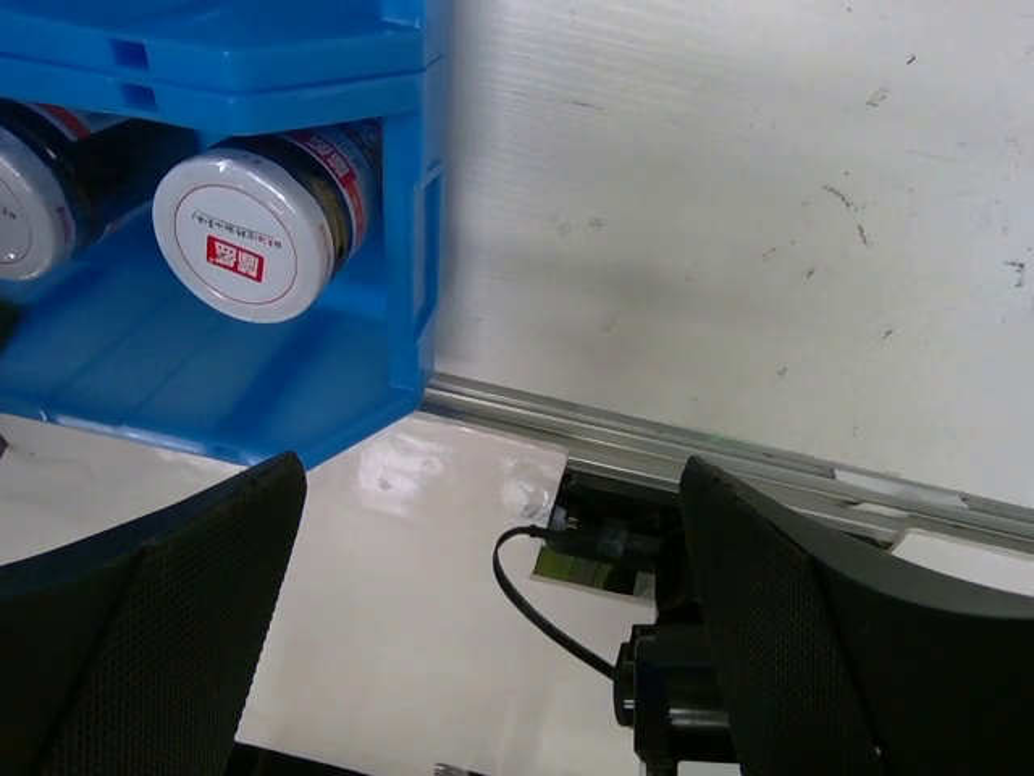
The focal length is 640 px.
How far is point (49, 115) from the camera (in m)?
0.23
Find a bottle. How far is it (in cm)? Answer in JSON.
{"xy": [260, 217], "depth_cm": 20.3}
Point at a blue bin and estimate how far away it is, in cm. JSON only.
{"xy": [117, 351], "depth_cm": 30.2}
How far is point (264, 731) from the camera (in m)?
0.76
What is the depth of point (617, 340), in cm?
32.7
